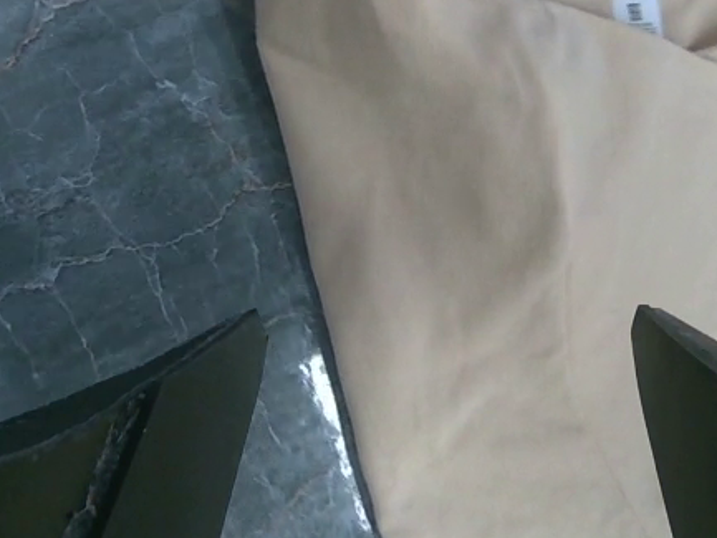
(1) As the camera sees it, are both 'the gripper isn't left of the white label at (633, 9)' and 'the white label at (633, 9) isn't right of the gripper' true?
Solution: no
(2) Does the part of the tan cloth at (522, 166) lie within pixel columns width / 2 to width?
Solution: yes
